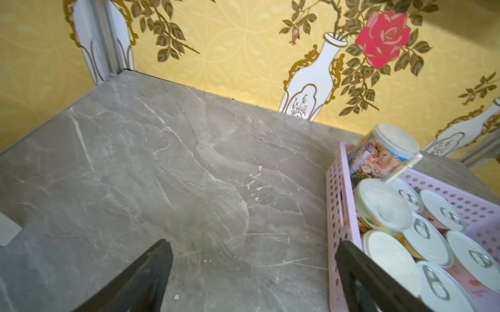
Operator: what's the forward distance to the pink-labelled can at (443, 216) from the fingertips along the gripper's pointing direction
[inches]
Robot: About 6.1 inches.
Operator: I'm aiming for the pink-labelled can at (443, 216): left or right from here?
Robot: Right.
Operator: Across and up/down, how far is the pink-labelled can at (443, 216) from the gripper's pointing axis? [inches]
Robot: Right: 12.9 inches, then down: 5.5 inches.
